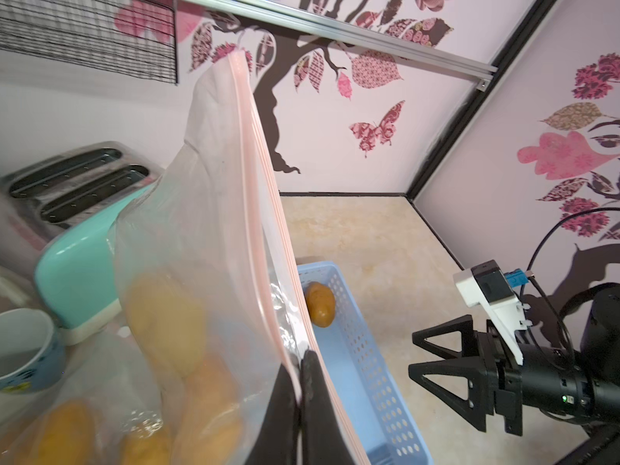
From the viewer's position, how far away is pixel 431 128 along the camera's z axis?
2.946ft

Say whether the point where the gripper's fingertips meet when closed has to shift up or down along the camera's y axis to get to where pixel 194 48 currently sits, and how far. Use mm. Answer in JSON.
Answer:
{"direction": "up", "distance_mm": 382}

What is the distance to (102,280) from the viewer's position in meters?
0.370

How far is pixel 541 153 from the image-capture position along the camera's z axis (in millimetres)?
698

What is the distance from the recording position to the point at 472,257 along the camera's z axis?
866mm

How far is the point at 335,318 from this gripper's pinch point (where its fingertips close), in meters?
0.482

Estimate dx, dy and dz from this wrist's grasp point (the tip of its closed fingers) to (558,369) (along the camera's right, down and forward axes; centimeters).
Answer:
(24.7, 7.8, 17.5)

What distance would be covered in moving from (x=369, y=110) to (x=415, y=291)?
1.593ft

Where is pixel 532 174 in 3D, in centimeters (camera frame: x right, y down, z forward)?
(58.6, -14.5, 71.6)

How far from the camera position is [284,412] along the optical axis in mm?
69

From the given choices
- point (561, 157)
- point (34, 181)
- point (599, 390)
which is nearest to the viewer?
point (599, 390)

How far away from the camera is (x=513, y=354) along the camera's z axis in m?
0.284

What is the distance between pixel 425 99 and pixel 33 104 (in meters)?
0.943

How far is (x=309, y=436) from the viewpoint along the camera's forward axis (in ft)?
0.209

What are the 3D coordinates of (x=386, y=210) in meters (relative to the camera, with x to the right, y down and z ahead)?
(0.258, -0.071, 0.895)

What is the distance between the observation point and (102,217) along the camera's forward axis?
1.093 feet

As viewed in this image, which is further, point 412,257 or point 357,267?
point 412,257

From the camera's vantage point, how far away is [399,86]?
2.404 ft

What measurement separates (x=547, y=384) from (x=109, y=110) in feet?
2.522

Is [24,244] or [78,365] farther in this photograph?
[78,365]

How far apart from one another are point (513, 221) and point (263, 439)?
2.969 ft

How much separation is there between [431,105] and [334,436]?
942mm

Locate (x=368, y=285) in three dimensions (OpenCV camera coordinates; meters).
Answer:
(0.144, 0.122, 0.661)

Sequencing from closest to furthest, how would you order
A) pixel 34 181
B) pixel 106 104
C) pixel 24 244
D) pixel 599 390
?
pixel 599 390 < pixel 24 244 < pixel 34 181 < pixel 106 104

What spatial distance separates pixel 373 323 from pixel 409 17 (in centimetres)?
65.8

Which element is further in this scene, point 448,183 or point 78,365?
point 448,183

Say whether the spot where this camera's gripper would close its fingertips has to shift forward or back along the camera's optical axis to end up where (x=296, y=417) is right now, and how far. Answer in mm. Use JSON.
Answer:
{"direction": "back", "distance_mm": 23}
